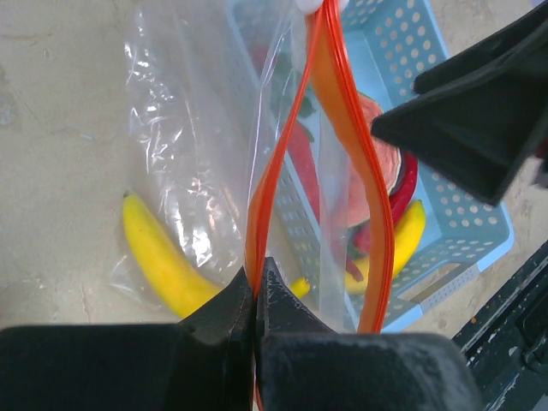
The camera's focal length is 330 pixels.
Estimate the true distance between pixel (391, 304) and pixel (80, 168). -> 28.9cm.
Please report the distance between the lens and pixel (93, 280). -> 26.4cm.
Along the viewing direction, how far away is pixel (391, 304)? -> 29.4cm.
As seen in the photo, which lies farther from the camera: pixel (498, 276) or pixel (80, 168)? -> Pixel (498, 276).
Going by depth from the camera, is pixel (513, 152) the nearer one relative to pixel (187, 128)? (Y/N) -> Y.
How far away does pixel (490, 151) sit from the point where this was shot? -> 15.6cm.
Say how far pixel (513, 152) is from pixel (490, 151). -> 0.9cm.
